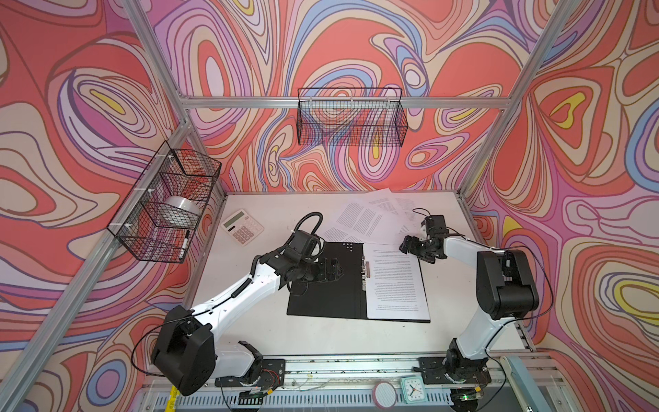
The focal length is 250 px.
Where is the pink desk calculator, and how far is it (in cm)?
(241, 225), 107.9 cm
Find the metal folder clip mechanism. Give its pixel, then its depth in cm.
(366, 264), 96.8 cm
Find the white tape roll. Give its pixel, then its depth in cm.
(182, 205), 75.0 cm
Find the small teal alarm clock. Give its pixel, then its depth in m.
(413, 389), 0.705 m
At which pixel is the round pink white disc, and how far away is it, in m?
(385, 395), 0.679 m
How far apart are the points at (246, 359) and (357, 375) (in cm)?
34.2
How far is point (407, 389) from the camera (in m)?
0.703
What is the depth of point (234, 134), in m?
1.035
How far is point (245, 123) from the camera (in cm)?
100.4
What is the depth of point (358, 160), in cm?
115.1
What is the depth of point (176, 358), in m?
0.421
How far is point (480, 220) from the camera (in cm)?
115.1
